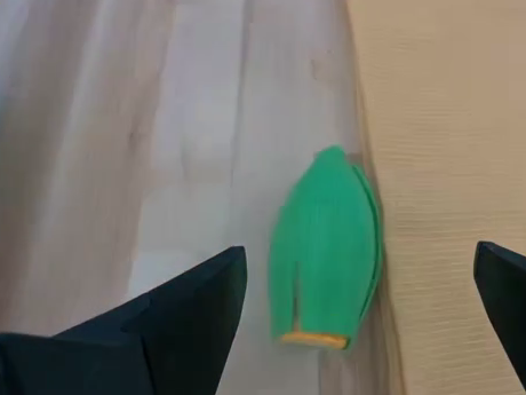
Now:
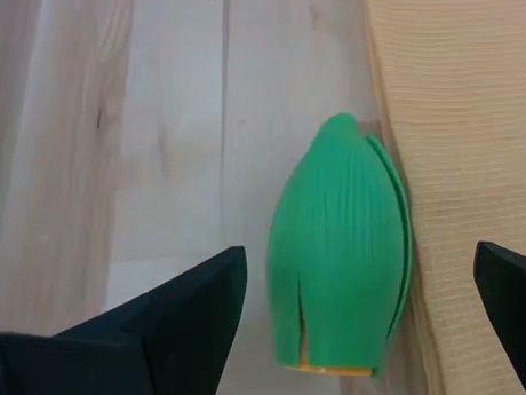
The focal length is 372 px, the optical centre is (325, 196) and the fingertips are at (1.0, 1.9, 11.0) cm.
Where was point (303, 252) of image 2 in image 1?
[300, 248]
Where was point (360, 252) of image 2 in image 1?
[344, 250]
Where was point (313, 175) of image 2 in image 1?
[310, 191]
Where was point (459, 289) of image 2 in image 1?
[419, 290]
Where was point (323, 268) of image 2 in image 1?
[314, 262]
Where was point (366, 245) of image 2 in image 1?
[348, 246]
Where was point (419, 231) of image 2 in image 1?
[389, 242]
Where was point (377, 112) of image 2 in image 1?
[361, 148]
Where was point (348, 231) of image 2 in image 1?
[335, 237]
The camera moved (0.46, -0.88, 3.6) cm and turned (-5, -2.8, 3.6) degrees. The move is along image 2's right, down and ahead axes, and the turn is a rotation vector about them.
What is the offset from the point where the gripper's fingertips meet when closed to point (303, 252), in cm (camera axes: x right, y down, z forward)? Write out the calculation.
Same point in image 1: (300, 248)
Lens distortion: small
Without the rotation = (300, 248) rotated by (5, 2.8, -3.6) degrees = (321, 216)
Shift in y = 216 - 252 = -36 px
Pixels from centre = 216 - 196 = 20 px
Depth = (focal length × move down - pixels from centre × move ahead) / shift = (372 × (-0.88) - 20 × 3.6) / (-36) = (-327.36 - 72) / (-36) = -399.36 / (-36) = 11.1 cm
Right of the camera = (x - centre x) × depth / focal length = (303 - 325) × 11.1 / 372 = -0.7 cm
Down from the camera = (y - centre y) × depth / focal length = (252 - 196) × 11.1 / 372 = 1.7 cm
Offset = (right, down, depth) - fingertips = (-0.7, 1.7, 11.1) - (1.0, 1.9, 11.0) = (-1.7, -0.2, 0.1) cm
Between the fingers? yes
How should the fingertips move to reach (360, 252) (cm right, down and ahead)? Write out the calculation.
Same point in image 1: (344, 250)
Lens distortion: small
Without the rotation = (344, 250) rotated by (5, 2.8, -3.6) degrees = (364, 215)
Shift in y = 215 - 252 = -37 px
Pixels from centre = 215 - 196 = 19 px
Depth = (focal length × move down - pixels from centre × move ahead) / shift = (372 × (-0.88) - 19 × 3.6) / (-37) = (-327.36 - 68.4) / (-37) = -395.76 / (-37) = 10.7 cm
Right of the camera = (x - centre x) × depth / focal length = (360 - 325) × 10.7 / 372 = 1.0 cm
Down from the camera = (y - centre y) × depth / focal length = (252 - 196) × 10.7 / 372 = 1.6 cm
Offset = (right, down, depth) - fingertips = (1.0, 1.6, 10.7) - (1.0, 1.9, 11.0) = (0.0, -0.3, -0.3) cm
Between the fingers? yes
